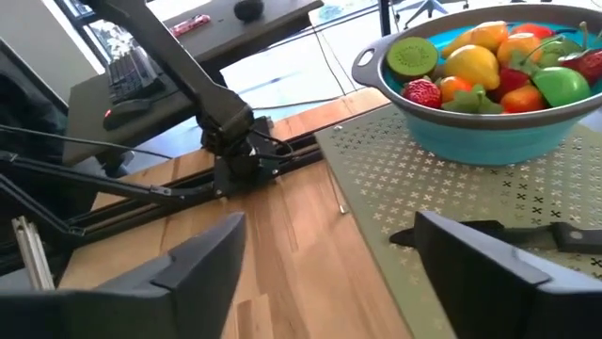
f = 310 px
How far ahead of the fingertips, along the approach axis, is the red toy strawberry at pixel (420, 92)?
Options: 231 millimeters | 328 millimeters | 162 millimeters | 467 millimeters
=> 162 millimeters
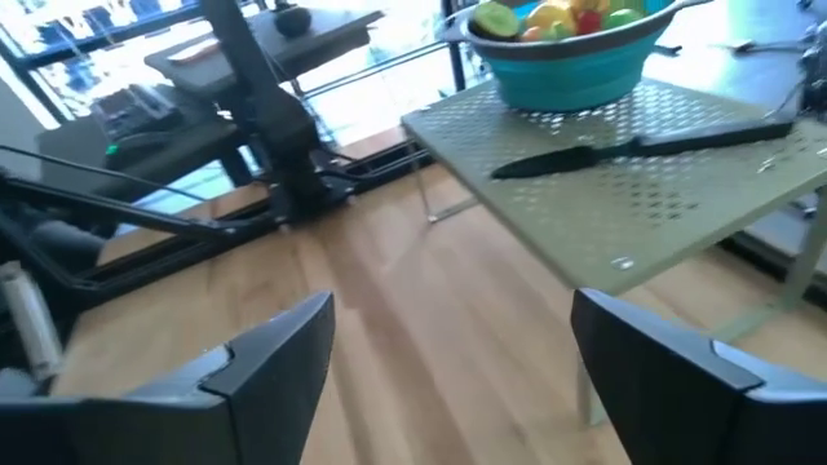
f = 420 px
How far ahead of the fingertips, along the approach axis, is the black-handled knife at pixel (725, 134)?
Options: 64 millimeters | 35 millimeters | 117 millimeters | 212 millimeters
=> 212 millimeters
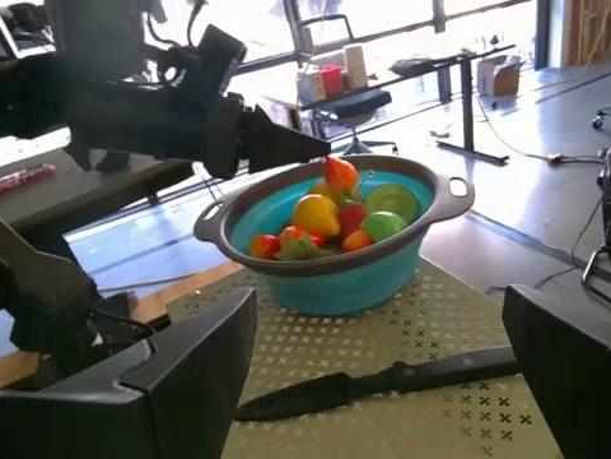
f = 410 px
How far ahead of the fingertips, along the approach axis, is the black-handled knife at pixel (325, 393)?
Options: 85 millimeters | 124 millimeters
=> 124 millimeters
